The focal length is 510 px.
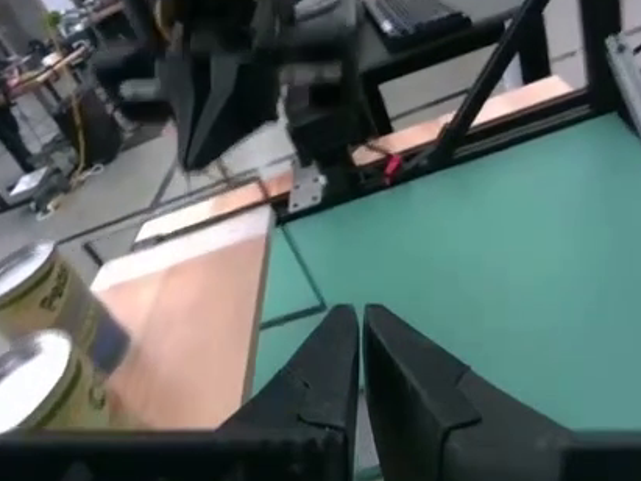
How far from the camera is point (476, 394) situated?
2.64 inches

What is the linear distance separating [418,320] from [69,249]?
314.8 cm

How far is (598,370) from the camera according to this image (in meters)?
0.39

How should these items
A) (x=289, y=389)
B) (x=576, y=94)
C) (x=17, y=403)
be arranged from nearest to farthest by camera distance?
(x=289, y=389)
(x=17, y=403)
(x=576, y=94)

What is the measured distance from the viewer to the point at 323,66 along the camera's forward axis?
32.3cm

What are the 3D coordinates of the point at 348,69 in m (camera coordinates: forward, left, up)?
(0.322, -0.018, 0.109)

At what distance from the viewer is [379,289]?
56.2 cm

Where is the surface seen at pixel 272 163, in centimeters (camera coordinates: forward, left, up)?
(283.9, 27.2, 43.4)

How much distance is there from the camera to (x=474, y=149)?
68.8 centimetres

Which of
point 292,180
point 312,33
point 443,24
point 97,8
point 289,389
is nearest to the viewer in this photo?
point 289,389

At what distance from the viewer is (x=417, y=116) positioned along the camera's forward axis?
9.266ft

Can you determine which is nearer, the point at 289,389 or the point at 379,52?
the point at 289,389

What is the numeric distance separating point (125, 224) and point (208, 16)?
303.1 centimetres

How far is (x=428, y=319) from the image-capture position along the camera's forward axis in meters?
0.50

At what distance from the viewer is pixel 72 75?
4.39m

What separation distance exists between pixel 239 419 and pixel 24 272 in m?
0.34

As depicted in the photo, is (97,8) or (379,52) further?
(97,8)

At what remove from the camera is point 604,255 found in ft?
1.58

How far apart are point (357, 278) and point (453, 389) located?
523 millimetres

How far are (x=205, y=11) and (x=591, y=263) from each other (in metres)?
0.40

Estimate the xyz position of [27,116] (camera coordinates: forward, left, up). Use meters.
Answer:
(4.387, 2.589, 1.095)

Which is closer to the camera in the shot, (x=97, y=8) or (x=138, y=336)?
(x=138, y=336)

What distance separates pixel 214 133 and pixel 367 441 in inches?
9.44
